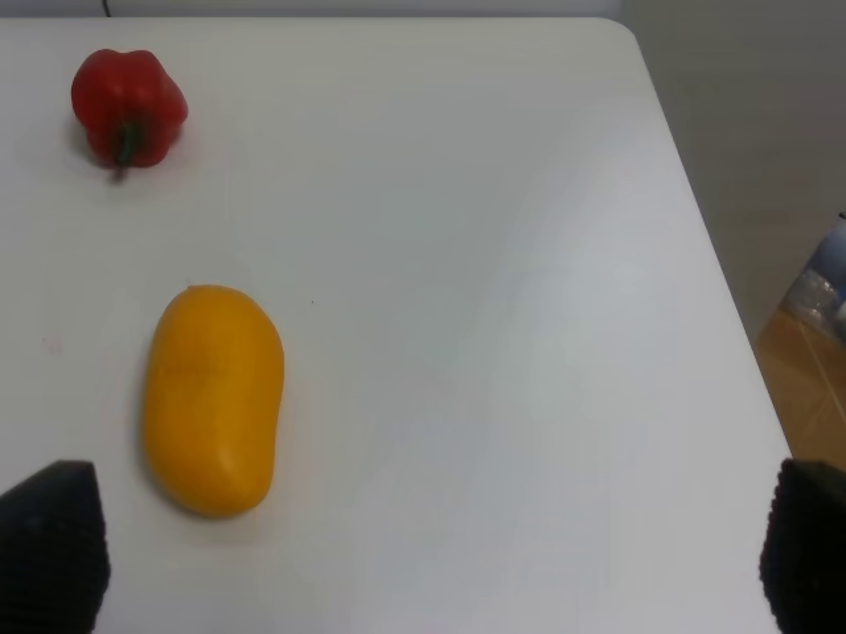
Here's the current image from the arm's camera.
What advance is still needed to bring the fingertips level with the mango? 22.4 centimetres
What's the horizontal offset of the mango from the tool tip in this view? left by 9.9 centimetres
